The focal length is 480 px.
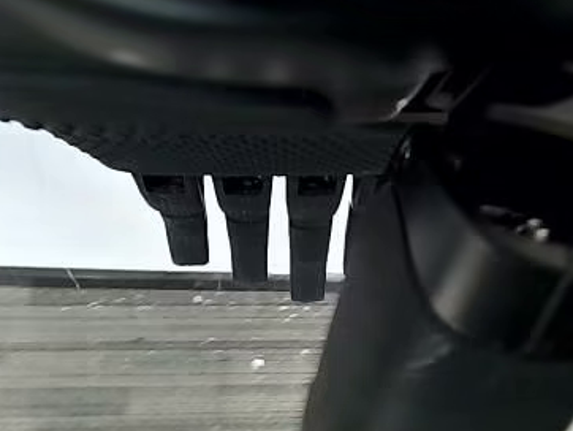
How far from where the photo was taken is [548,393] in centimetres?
5.8

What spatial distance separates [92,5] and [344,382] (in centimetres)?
5.8

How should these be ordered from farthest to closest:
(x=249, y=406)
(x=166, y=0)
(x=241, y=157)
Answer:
1. (x=249, y=406)
2. (x=241, y=157)
3. (x=166, y=0)

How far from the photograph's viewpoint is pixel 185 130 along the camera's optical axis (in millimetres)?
67

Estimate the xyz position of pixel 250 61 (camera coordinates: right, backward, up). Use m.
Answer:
(-0.004, -0.052, 0.016)

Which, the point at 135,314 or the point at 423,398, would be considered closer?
the point at 423,398

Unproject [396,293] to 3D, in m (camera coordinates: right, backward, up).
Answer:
(0.015, -0.063, -0.011)

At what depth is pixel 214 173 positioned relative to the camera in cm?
8.4

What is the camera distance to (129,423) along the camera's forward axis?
55.7 cm

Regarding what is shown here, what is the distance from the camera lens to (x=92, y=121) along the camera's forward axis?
0.06 m

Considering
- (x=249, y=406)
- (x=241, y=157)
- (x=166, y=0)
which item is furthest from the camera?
(x=249, y=406)

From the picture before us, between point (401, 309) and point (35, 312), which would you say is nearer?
point (401, 309)

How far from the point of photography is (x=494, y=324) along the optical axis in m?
0.06

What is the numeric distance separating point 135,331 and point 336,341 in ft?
1.81

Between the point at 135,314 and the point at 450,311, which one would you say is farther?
the point at 135,314

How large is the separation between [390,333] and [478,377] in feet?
0.04

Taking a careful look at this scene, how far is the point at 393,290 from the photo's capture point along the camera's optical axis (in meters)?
0.06

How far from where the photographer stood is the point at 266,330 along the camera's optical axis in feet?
1.91

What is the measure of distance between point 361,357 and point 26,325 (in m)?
0.62

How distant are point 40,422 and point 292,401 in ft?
0.99

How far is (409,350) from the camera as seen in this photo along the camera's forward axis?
6.0 cm

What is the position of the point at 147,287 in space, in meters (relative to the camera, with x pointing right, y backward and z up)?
(-0.169, -0.589, -0.089)

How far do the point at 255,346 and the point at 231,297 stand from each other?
0.07m
